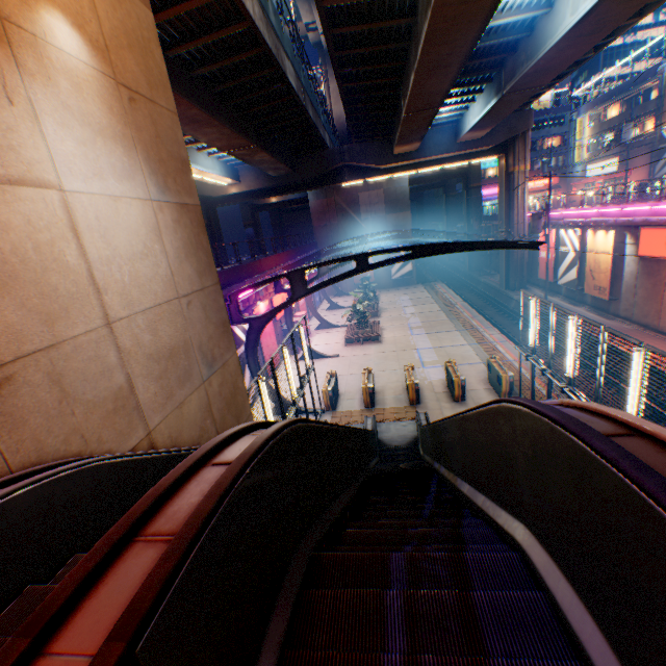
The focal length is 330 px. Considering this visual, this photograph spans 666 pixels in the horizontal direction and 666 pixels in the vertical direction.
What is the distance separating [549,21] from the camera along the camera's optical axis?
13.3 meters

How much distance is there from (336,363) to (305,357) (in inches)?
313

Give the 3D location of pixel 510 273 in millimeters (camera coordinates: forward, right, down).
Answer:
(32531, 17333, -5845)

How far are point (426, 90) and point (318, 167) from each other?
16529 millimetres

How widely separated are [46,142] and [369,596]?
4.96m

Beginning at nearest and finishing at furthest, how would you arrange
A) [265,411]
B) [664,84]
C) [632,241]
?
[265,411]
[632,241]
[664,84]

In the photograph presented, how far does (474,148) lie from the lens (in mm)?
28969

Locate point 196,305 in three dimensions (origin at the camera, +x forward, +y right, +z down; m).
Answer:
(5.85, -2.40, -0.48)

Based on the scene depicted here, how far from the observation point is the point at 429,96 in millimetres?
16750

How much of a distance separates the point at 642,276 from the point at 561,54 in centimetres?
1280

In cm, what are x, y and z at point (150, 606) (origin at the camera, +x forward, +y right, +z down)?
(99, -54, 81)

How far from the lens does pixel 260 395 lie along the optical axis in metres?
8.85

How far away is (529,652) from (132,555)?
6.18 feet

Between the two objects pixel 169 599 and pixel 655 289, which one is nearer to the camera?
pixel 169 599

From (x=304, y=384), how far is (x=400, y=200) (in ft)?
111

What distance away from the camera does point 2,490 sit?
2.36 meters

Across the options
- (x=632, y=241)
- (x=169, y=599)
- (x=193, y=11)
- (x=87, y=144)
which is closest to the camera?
(x=169, y=599)

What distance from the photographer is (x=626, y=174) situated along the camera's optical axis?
36.8 meters

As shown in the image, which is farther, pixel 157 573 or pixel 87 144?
pixel 87 144

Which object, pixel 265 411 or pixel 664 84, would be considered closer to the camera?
pixel 265 411

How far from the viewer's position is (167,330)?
5.00 meters

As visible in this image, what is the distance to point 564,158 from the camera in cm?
5603

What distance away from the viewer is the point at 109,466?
3172 millimetres
